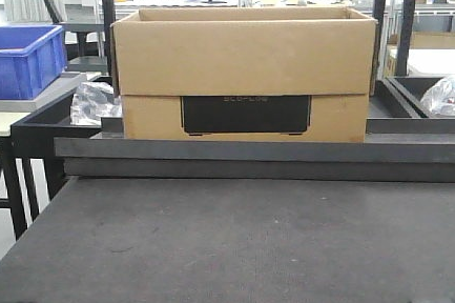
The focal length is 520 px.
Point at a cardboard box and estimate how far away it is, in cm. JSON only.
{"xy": [207, 74], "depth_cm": 90.4}
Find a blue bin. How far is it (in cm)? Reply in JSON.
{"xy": [14, 61], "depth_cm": 145.4}
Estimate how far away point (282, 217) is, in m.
0.834
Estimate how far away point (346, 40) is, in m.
0.894
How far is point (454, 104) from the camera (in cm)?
152.2
